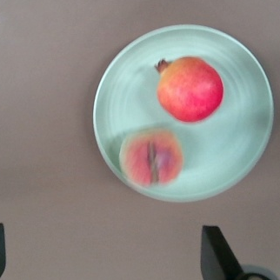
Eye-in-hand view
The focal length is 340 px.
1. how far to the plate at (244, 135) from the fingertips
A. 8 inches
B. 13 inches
B. 13 inches
